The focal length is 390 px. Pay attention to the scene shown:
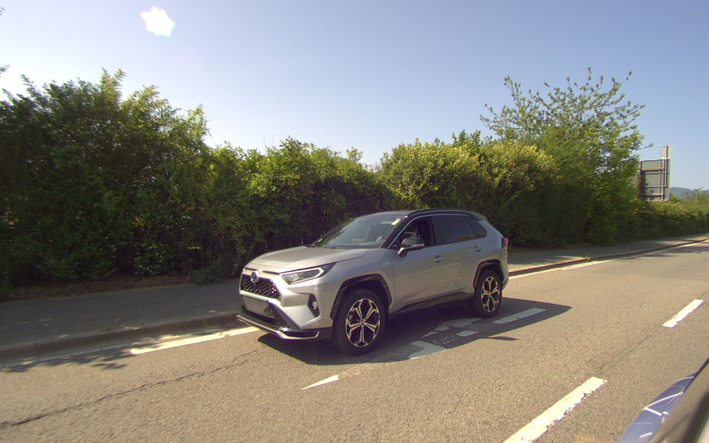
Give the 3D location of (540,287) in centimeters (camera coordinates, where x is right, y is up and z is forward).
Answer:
(438, -149, 945)

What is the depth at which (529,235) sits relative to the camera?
18137mm

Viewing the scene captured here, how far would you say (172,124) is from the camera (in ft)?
26.3

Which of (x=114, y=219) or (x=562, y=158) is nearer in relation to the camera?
(x=114, y=219)

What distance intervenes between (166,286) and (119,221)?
5.02 ft

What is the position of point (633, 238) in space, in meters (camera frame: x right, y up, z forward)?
(18.44, -1.11, 26.63)

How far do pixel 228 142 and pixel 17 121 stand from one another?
4475 mm

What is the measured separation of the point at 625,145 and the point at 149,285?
79.5 feet

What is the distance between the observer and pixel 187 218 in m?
8.38

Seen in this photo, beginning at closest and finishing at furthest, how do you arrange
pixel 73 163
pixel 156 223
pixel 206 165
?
1. pixel 73 163
2. pixel 156 223
3. pixel 206 165

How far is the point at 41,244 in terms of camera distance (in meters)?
6.67

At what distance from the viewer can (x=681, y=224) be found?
123 ft

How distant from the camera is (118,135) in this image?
6.84 m

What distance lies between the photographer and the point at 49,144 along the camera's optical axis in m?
6.78

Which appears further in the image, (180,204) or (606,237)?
(606,237)

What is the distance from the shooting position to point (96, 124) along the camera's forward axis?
7.08 meters

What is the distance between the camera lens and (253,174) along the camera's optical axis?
30.3 feet

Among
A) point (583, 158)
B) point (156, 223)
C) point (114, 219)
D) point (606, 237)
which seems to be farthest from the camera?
point (606, 237)

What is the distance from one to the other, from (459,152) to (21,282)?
42.5 feet

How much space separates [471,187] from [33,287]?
1303cm

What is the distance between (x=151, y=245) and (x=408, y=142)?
974cm

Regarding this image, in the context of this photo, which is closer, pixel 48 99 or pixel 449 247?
pixel 449 247

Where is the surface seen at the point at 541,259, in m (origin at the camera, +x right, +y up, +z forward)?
(6.84, -1.32, 14.67)
